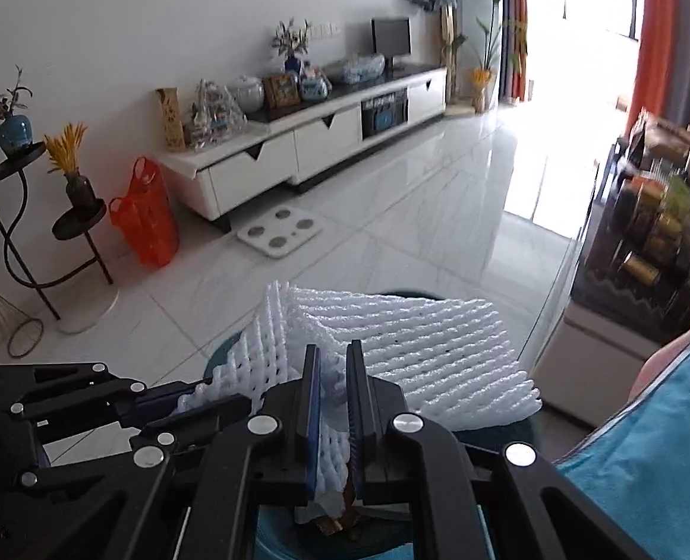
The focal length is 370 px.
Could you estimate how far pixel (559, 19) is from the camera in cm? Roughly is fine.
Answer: ~249 cm.
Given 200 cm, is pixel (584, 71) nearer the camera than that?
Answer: No.
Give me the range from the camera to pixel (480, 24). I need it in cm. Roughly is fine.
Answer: ~250 cm.
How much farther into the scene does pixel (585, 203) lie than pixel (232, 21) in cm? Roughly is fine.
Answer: ~34 cm.
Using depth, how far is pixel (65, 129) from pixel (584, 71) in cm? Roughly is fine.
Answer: ~419 cm.
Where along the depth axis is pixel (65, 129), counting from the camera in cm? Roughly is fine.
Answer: ~94 cm.
